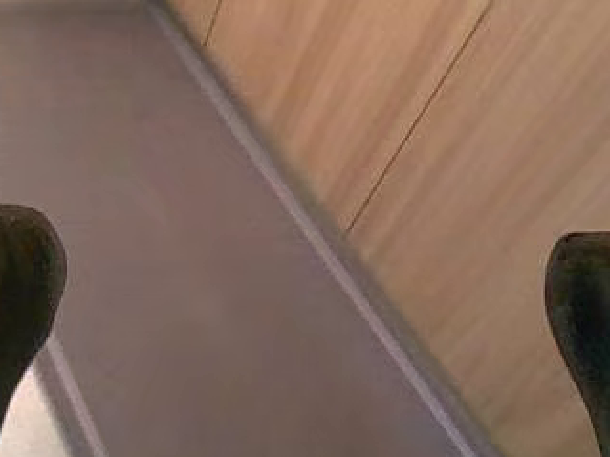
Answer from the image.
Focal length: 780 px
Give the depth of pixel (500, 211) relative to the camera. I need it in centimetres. Close to 98 centimetres.
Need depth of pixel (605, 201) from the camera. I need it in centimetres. I'd say 87 centimetres.
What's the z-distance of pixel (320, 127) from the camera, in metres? About 1.19 metres from the camera.
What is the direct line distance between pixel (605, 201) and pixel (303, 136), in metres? Somewhere around 0.50 metres.
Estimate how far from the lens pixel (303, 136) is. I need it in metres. Roughly 1.23 metres from the viewpoint.
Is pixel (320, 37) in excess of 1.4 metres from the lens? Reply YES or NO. NO.
